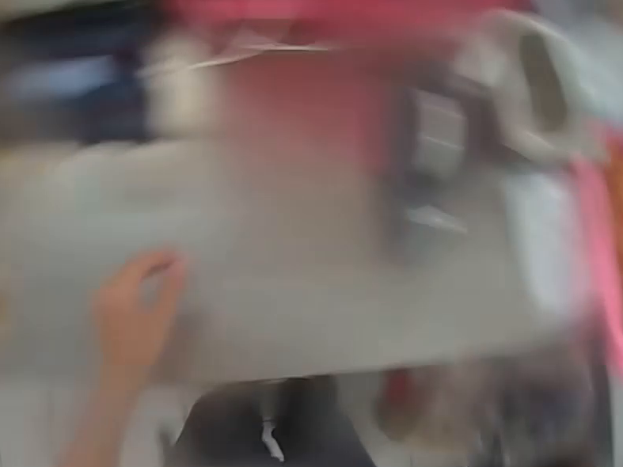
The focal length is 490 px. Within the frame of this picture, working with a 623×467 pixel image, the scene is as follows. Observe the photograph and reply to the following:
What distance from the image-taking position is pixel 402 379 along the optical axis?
2.474 ft

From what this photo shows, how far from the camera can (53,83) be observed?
49.3cm

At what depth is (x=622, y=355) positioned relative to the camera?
1.501 feet

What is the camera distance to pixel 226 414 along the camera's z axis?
3.809ft

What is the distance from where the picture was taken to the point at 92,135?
50.3 cm

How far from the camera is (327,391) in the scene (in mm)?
1215

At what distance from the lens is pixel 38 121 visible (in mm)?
488

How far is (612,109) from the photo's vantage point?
48.1 centimetres

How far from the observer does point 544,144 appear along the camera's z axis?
443 mm
